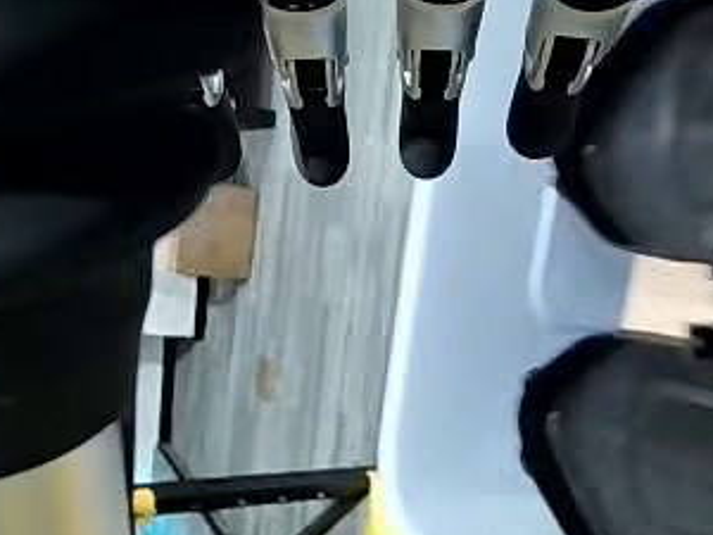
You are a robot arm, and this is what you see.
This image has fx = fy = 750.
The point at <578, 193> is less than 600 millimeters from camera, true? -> yep
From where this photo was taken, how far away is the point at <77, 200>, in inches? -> roughly 2.1 inches
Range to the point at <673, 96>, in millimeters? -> roughly 330 millimeters
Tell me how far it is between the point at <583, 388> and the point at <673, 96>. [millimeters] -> roughly 143 millimeters
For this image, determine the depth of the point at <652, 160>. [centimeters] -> roughly 33.8 centimeters
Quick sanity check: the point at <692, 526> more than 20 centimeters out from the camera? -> yep
